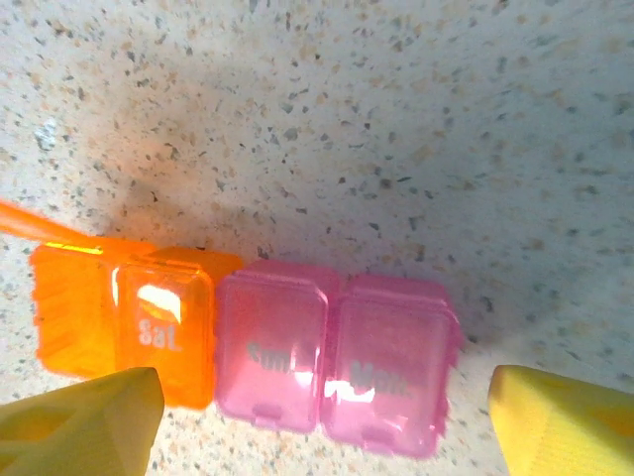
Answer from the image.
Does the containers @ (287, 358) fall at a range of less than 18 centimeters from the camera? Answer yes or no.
yes
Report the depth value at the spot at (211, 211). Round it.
I'd estimate 12 centimeters.
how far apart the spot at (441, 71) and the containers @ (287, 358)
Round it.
Best guess: 8 centimeters.
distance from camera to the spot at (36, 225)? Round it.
The spot at (36, 225) sits about 11 centimeters away.
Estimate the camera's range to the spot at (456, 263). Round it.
Maybe 10 centimeters.
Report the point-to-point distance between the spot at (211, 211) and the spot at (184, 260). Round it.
Just about 2 centimeters.
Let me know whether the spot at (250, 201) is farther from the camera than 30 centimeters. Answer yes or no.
no
